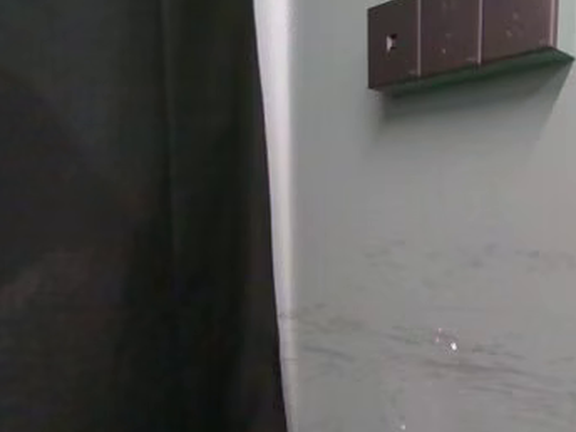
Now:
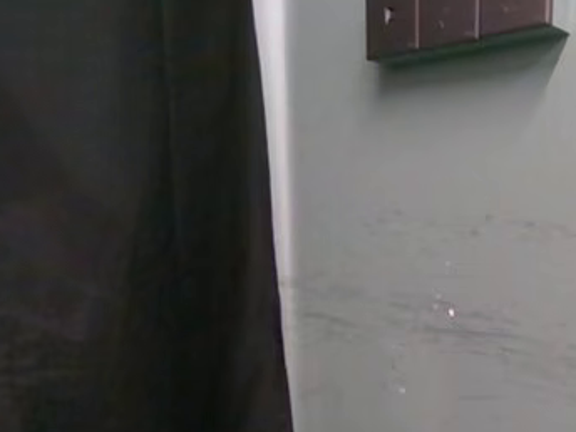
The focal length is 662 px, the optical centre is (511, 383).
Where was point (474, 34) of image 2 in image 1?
[477, 60]
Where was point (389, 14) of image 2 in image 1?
[391, 42]
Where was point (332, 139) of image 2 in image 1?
[334, 170]
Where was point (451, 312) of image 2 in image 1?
[453, 346]
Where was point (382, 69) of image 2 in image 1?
[384, 98]
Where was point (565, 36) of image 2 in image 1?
[570, 60]
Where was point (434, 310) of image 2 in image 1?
[436, 344]
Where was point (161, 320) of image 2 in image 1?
[154, 354]
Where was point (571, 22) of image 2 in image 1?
out of view
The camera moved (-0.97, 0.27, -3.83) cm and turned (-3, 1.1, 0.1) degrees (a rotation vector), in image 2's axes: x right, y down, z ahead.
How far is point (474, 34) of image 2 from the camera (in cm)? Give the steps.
Match in image 1: (477, 60)
Lens distortion: small
Corrected for the turn = (477, 60) rotated by (3, -1.1, -0.1) degrees = (463, 16)
Parallax in y = 16 - 34 = -18 px
Pixels from centre = 16 - 383 = -367 px
Depth = (focal length * move down - pixels from centre * move ahead) / parallax = (662 * 0.27 - (-367) * (-3.83)) / (-18) = (178.74 - 1405.61) / (-18) = -1226.87 / (-18) = 68.2 cm
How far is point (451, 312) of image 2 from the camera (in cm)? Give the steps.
Match in image 1: (453, 346)
Lens distortion: small
Corrected for the turn = (453, 346) rotated by (3, -1.1, -0.1) degrees = (440, 311)
Parallax in x = 440 - 451 = -11 px
Pixels from centre = 440 - 511 = -71 px
Depth = (focal length * move right - pixels from centre * move ahead) / parallax = (662 * (-0.97) - (-71) * (-3.83)) / (-11) = (-642.14 - 271.93) / (-11) = -914.07 / (-11) = 83.1 cm
